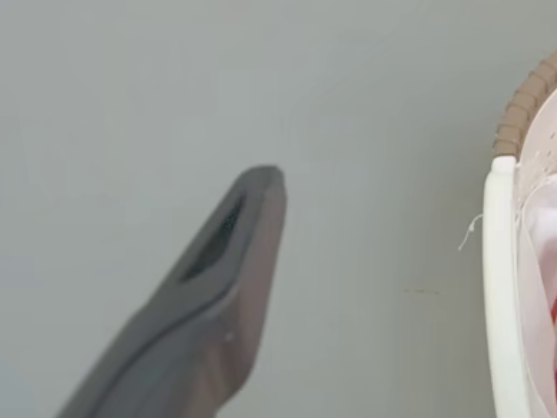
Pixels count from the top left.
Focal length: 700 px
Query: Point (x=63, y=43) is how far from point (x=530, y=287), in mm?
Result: 346
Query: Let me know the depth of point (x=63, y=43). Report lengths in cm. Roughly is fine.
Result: 48
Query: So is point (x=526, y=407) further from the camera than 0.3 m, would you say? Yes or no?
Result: No.
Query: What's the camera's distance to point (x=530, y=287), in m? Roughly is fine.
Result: 0.27
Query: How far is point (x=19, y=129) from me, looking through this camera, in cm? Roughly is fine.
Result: 46
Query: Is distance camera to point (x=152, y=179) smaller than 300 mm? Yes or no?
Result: No.
